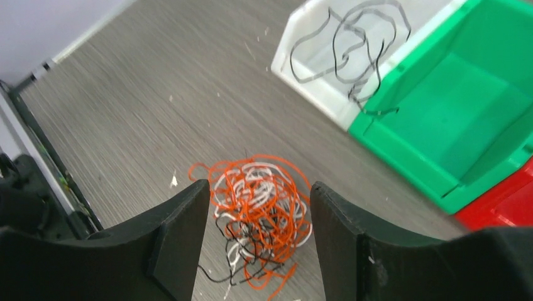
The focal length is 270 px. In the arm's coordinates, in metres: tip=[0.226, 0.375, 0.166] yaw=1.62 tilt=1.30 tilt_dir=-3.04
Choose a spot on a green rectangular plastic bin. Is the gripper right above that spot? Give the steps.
Green rectangular plastic bin: pixel (454, 140)
Spot straight below the gripper: (282, 222)
Error right in the picture: about 0.182 m
Error up in the picture: about 0.083 m
Picture right, in the arm's axes = (cos(yaw), sin(yaw)) = (cos(1.62), sin(1.62)) = (-0.049, 0.999)
Picture up, in the arm's axes = (-sin(yaw), cos(yaw)) = (-0.999, -0.049)
Move = error right * picture right + error up * picture up = 0.182 * (-0.049, 0.999) + 0.083 * (-0.999, -0.049) = (-0.092, 0.178) m
Target = tip + move = (0.226, 0.375) + (-0.092, 0.178) = (0.134, 0.553) m
Distance to move = sqrt((-0.092)^2 + 0.178^2) = 0.200 m
Lined up (within 0.02 m)? 0.200 >= 0.02, so no
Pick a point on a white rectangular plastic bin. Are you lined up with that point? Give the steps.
White rectangular plastic bin: pixel (306, 45)
Spot straight below the gripper: (282, 222)
Error right in the picture: about 0.036 m
Error up in the picture: about 0.191 m
Picture right, in the arm's axes = (cos(yaw), sin(yaw)) = (cos(1.62), sin(1.62)) = (-0.049, 0.999)
Picture up, in the arm's axes = (-sin(yaw), cos(yaw)) = (-0.999, -0.049)
Move = error right * picture right + error up * picture up = 0.036 * (-0.049, 0.999) + 0.191 * (-0.999, -0.049) = (-0.193, 0.027) m
Target = tip + move = (0.226, 0.375) + (-0.193, 0.027) = (0.033, 0.402) m
Distance to move = sqrt((-0.193)^2 + 0.027^2) = 0.195 m
Lined up (within 0.02 m)? 0.195 >= 0.02, so no
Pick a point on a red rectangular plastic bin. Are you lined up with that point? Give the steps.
Red rectangular plastic bin: pixel (502, 208)
Spot straight below the gripper: (282, 222)
Error right in the picture: about 0.178 m
Error up in the picture: about 0.002 m
Picture right, in the arm's axes = (cos(yaw), sin(yaw)) = (cos(1.62), sin(1.62)) = (-0.049, 0.999)
Picture up, in the arm's axes = (-sin(yaw), cos(yaw)) = (-0.999, -0.049)
Move = error right * picture right + error up * picture up = 0.178 * (-0.049, 0.999) + 0.002 * (-0.999, -0.049) = (-0.011, 0.178) m
Target = tip + move = (0.226, 0.375) + (-0.011, 0.178) = (0.215, 0.553) m
Distance to move = sqrt((-0.011)^2 + 0.178^2) = 0.178 m
Lined up (within 0.02 m)? 0.178 >= 0.02, so no
